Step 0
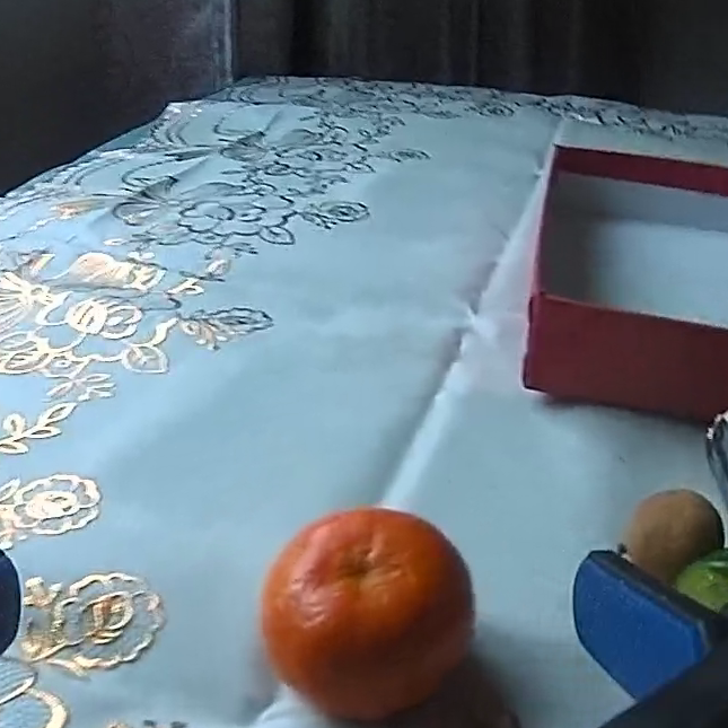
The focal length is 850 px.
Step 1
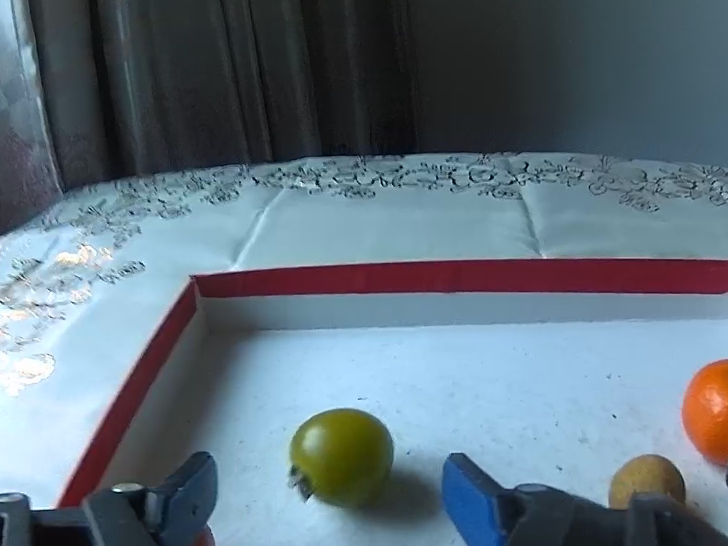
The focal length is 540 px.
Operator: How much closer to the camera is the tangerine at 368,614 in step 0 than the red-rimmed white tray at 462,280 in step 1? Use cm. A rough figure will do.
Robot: 11 centimeters
